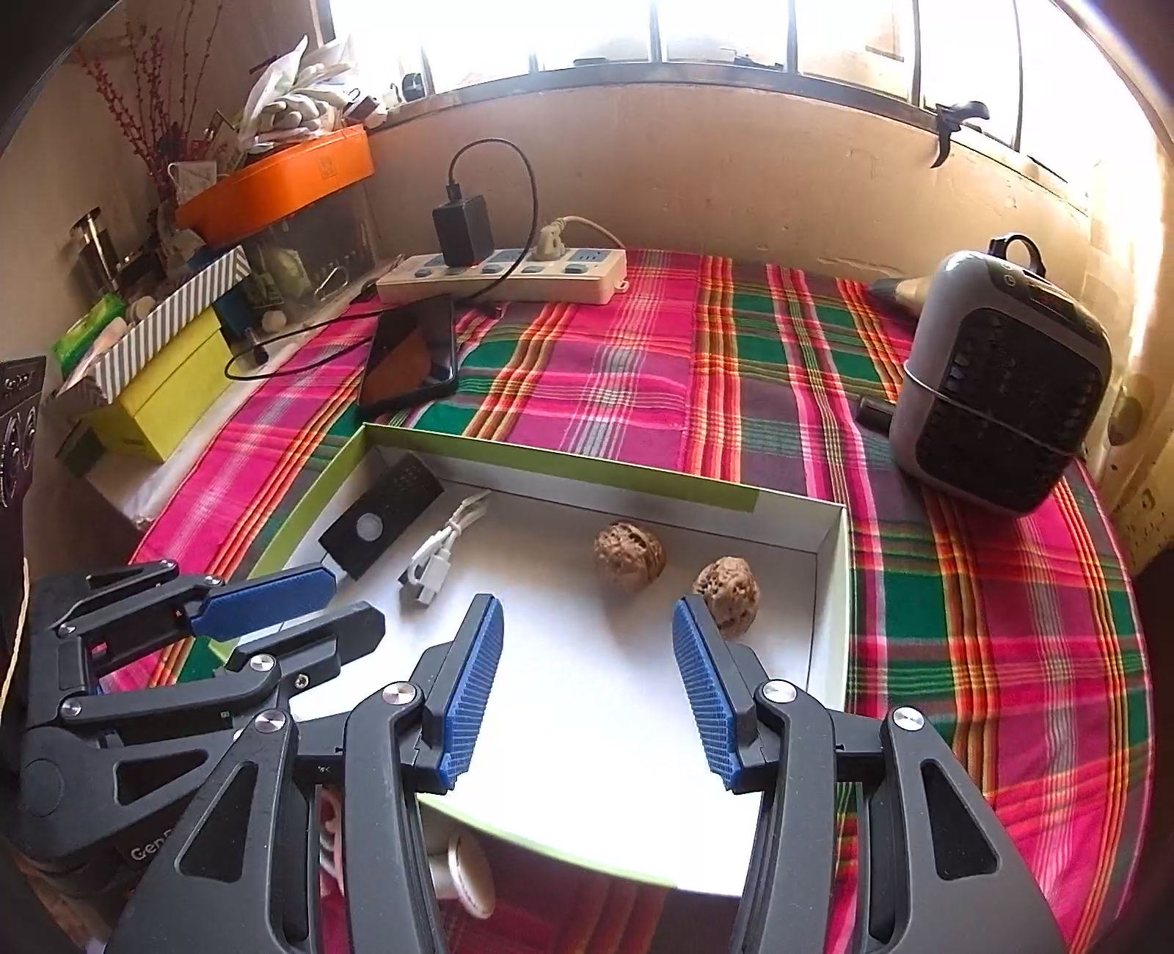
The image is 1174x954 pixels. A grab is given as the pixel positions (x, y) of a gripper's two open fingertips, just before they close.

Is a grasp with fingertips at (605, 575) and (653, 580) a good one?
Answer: No

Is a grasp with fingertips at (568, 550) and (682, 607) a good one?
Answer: Yes

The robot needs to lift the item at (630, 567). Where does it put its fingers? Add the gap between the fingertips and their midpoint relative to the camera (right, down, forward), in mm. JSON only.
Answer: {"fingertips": [[569, 572], [690, 569]], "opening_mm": 51, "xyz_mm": [20, 33, 187]}

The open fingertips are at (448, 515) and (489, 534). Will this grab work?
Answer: Yes

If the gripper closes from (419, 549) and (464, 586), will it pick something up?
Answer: Yes

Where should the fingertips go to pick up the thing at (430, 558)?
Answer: [[431, 532], [482, 561]]

